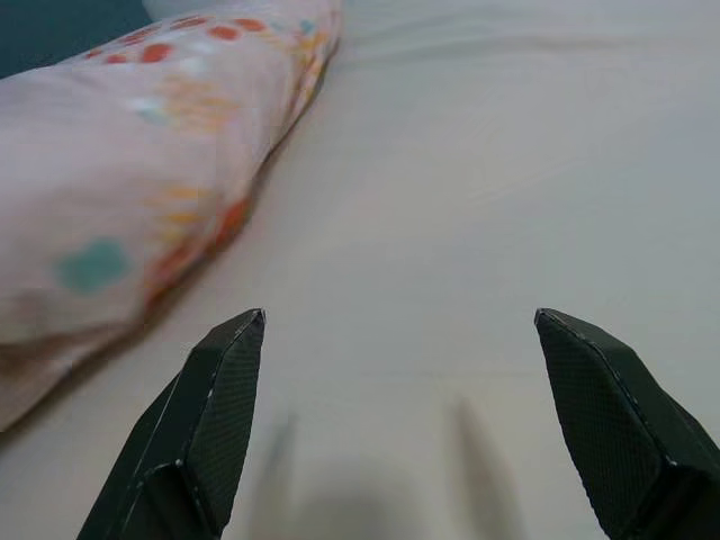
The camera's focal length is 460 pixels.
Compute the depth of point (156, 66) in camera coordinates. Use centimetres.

30.4 cm

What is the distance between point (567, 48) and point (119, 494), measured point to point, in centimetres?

49.4 cm

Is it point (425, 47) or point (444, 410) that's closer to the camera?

point (444, 410)

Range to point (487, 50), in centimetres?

47.1 cm

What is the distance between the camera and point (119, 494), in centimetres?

6.1 cm

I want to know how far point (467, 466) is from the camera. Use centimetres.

18.4 cm

